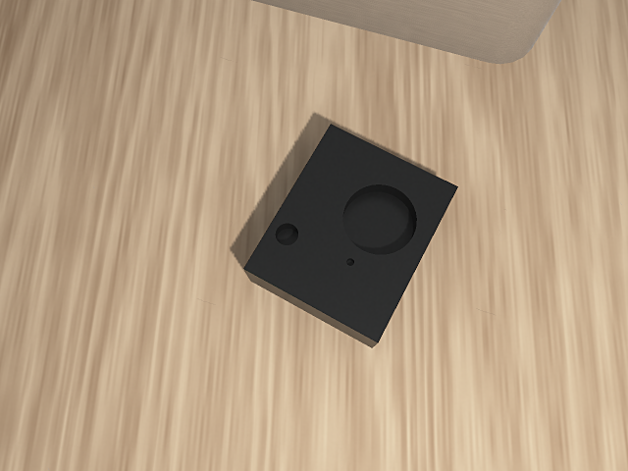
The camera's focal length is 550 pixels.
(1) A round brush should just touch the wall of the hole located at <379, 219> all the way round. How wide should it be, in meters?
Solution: 0.046
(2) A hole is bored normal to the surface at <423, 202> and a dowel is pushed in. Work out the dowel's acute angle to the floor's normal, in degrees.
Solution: 0
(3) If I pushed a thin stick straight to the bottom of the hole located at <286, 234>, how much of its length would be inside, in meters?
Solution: 0.011
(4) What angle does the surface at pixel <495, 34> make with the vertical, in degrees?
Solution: 0
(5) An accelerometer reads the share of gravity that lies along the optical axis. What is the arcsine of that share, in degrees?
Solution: 74
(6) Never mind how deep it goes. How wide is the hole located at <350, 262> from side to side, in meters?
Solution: 0.005
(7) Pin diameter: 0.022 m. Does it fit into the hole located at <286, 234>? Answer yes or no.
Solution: no
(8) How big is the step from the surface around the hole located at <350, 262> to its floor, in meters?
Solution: 0.005
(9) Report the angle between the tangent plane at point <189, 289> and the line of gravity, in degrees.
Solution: 90
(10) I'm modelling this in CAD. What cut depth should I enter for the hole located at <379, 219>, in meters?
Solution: 0.013
